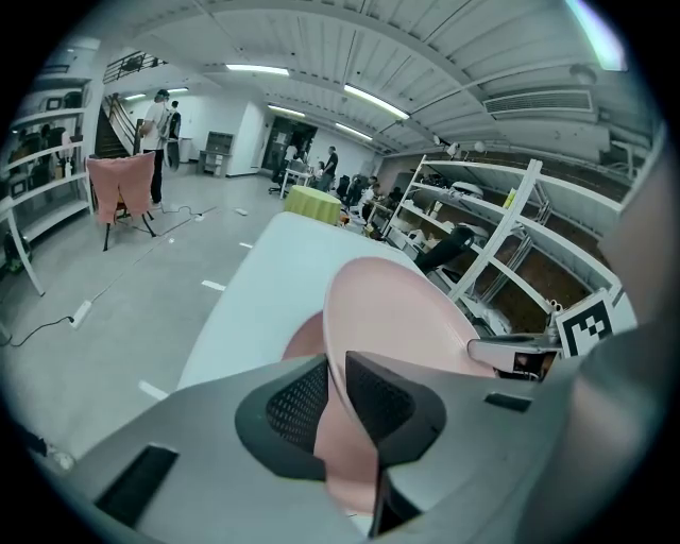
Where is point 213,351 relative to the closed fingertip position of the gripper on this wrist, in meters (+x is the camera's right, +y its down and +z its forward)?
(-0.160, 0.043, 0.043)

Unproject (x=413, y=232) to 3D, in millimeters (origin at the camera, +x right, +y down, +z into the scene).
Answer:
(1141, -600, 2290)

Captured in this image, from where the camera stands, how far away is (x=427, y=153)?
10.440 ft

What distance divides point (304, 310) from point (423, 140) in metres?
5.292

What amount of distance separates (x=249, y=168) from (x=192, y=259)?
18.350 ft

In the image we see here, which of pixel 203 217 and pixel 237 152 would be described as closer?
pixel 203 217

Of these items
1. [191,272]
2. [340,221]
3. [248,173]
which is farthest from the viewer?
[248,173]

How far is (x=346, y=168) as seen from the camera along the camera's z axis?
5.511 m

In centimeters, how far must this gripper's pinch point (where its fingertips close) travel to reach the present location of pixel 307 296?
19.2

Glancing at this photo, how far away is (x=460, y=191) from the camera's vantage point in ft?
5.123

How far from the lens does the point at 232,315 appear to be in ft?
0.660

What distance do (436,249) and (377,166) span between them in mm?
5667

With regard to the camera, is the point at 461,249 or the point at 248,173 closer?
the point at 461,249

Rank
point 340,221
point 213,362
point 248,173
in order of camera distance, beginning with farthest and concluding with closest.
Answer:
point 248,173 → point 340,221 → point 213,362

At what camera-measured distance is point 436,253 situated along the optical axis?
1.239 metres

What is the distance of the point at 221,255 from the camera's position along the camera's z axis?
4.532 ft

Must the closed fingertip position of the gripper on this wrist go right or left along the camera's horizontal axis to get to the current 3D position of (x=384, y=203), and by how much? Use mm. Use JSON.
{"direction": "right", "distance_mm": 1264}

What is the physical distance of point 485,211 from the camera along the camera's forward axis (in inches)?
53.95

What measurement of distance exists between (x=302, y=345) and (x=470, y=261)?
2.426 m

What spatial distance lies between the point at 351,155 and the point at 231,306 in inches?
262.26

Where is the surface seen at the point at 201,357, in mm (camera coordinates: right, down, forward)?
(-162, 101, 140)

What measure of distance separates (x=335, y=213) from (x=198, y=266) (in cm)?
146.8

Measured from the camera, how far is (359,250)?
575 mm

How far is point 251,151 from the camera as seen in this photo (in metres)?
4.457

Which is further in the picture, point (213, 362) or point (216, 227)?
point (216, 227)

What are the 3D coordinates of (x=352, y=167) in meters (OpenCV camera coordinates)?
(0.496, -3.961, 5.472)

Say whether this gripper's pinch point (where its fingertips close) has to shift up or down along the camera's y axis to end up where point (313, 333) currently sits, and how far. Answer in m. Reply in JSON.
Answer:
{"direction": "down", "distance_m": 0.031}
